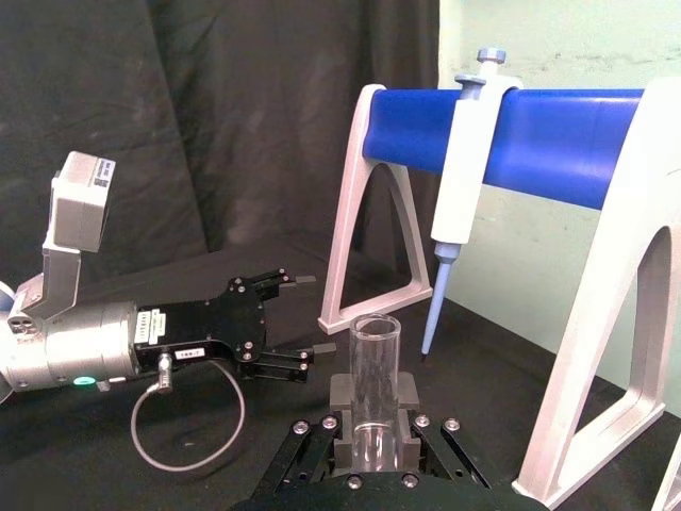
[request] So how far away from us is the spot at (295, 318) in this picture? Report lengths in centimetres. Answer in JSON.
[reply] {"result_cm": 54.2}
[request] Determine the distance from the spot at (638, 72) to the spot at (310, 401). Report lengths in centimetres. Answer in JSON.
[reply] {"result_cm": 60.6}
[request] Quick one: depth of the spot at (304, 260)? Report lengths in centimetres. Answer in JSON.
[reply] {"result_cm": 71.2}
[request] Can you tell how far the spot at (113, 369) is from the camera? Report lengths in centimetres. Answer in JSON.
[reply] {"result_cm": 30.1}
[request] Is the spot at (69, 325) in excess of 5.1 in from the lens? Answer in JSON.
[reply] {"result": true}
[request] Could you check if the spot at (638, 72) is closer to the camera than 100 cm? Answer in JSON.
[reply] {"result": true}
